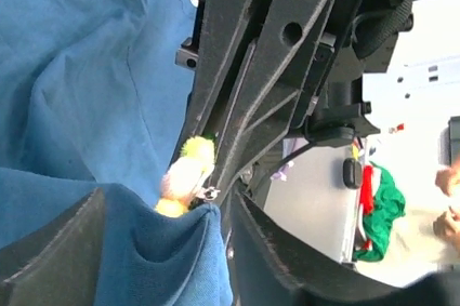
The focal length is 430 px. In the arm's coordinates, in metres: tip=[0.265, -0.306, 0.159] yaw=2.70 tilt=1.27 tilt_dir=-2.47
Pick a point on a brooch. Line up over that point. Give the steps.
Brooch: at (183, 176)
Going straight down, the gripper lands at: (167, 202)
Gap right in the image ≈ 0.001 m
Gap up in the image ≈ 0.009 m
Image right, in the arm's axes = (cos(yaw), sin(yaw)) = (cos(2.70), sin(2.70)) = (-0.904, 0.427)
Image up, in the arm's axes = (-sin(yaw), cos(yaw)) = (-0.427, -0.904)
Move = gap right × image right + gap up × image up = 0.001 × (-0.904, 0.427) + 0.009 × (-0.427, -0.904) = (-0.005, -0.008) m
Goal = tip + move = (0.265, -0.306) + (-0.005, -0.008) = (0.260, -0.314) m
Length of the move = √((-0.005)² + (-0.008)²) = 0.009 m
Lined up before moving (within 0.02 m)? 0.009 < 0.02, so yes
